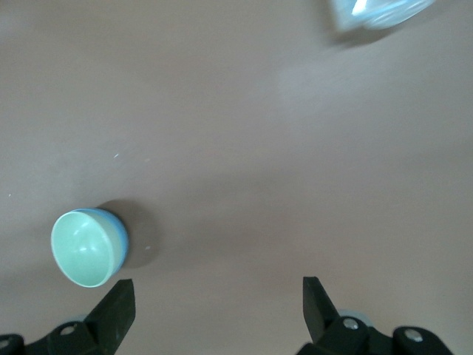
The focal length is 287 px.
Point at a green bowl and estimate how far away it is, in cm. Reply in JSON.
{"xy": [84, 249], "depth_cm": 51.6}
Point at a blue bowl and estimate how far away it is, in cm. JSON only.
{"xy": [122, 230], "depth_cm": 49.9}
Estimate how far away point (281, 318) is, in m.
0.537
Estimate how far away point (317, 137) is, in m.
0.477
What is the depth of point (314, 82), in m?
0.463
